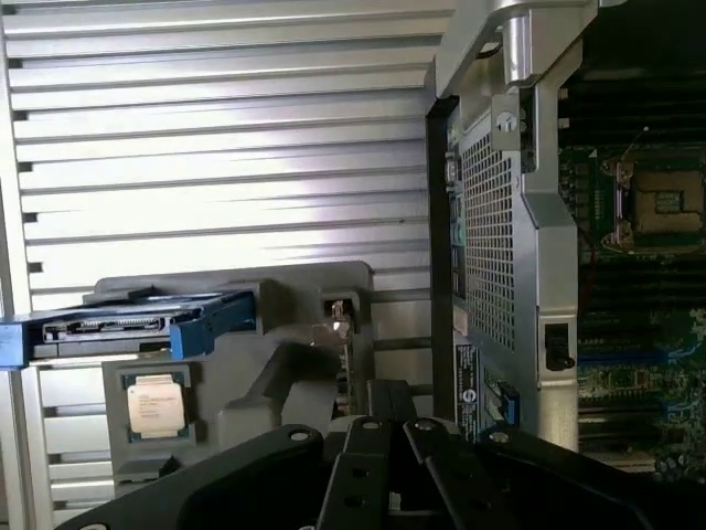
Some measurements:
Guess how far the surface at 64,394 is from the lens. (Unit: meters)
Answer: about 0.349 m
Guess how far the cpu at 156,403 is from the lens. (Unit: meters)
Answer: about 0.328 m
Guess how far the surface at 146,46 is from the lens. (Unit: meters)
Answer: about 0.334 m
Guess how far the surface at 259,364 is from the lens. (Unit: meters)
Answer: about 0.341 m
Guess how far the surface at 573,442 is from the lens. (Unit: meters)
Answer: about 0.180 m
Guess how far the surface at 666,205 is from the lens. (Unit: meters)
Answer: about 0.323 m
